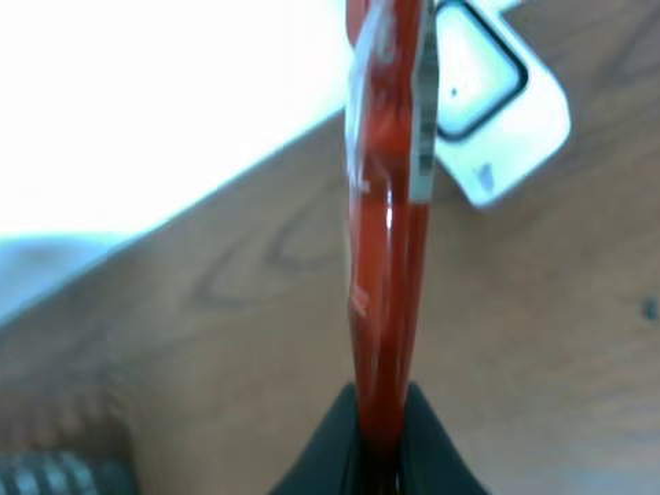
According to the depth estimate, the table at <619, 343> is 269 millimetres from the camera.
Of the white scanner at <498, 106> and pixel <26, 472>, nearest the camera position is the white scanner at <498, 106>.
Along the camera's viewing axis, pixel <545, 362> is 287 millimetres out.
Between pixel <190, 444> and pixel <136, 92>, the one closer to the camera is pixel <136, 92>.
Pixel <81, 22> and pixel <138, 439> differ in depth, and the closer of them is pixel <81, 22>.
